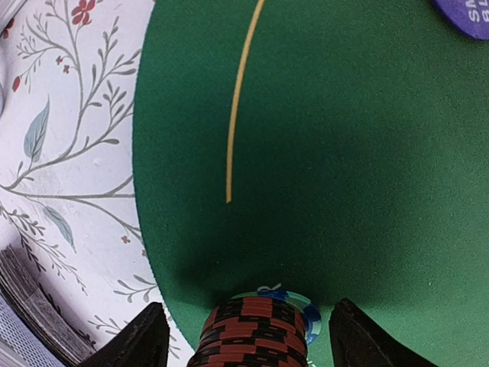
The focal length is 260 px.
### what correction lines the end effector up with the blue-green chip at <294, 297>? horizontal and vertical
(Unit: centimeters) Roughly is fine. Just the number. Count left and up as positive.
-2, 0

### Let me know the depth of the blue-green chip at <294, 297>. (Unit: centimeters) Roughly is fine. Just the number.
10

